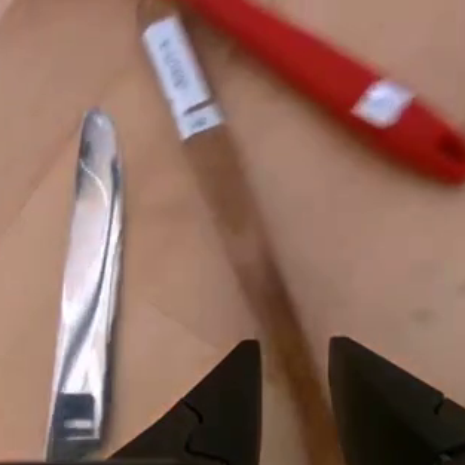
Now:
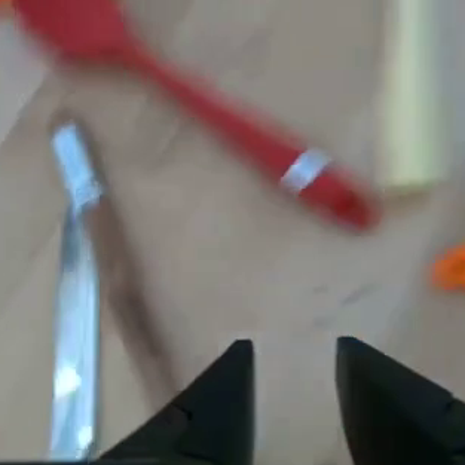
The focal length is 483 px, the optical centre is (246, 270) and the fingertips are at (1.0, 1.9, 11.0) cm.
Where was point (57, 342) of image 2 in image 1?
[63, 295]
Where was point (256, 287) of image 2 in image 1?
[342, 258]
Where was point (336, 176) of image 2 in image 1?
[431, 114]
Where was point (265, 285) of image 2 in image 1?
[354, 257]
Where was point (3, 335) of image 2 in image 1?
out of view
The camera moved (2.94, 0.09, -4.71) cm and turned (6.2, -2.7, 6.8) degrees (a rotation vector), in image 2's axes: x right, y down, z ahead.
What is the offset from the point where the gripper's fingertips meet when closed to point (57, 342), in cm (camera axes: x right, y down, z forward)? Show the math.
Match in image 1: (63, 295)
Lens distortion: small
Corrected for the turn = (63, 295) rotated by (-6.2, 2.7, -6.8) degrees = (94, 367)
Disparity in x = 94 - 57 = 37 px
Pixels from centre = 94 - 246 = -152 px
Depth = (focal length * move right - pixels from centre * move ahead) / disparity = (483 * 2.94 - (-152) * (-4.71)) / 37 = (1420.02 - 715.92) / 37 = 704.1 / 37 = 19.0 cm
Right of the camera = (x - centre x) * depth / focal length = (57 - 246) * 19.0 / 483 = -7.4 cm
Down from the camera = (y - centre y) * depth / focal length = (342 - 270) * 19.0 / 483 = 2.8 cm
From the fingertips = (right, down, depth) - fingertips = (-7.4, 2.8, 19.0) - (1.0, 1.9, 11.0) = (-8.4, 0.9, 8.0) cm
Would closing now pinch that exact spot? no
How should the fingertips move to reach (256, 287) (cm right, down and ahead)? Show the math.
Match in image 1: (342, 258)
Lens distortion: small
Corrected for the turn = (342, 258) rotated by (-6.2, 2.7, -6.8) degrees = (367, 298)
Disparity in x = 367 - 256 = 111 px
Pixels from centre = 367 - 246 = 121 px
Depth = (focal length * move right - pixels from centre * move ahead) / disparity = (483 * 2.94 - 121 * (-4.71)) / 111 = (1420.02 - (-569.91)) / 111 = 1989.93 / 111 = 17.9 cm
Right of the camera = (x - centre x) * depth / focal length = (256 - 246) * 17.9 / 483 = 0.4 cm
Down from the camera = (y - centre y) * depth / focal length = (287 - 270) * 17.9 / 483 = 0.6 cm
From the fingertips = (right, down, depth) - fingertips = (0.4, 0.6, 17.9) - (1.0, 1.9, 11.0) = (-0.6, -1.3, 6.9) cm
Would closing now pinch that exact spot? no
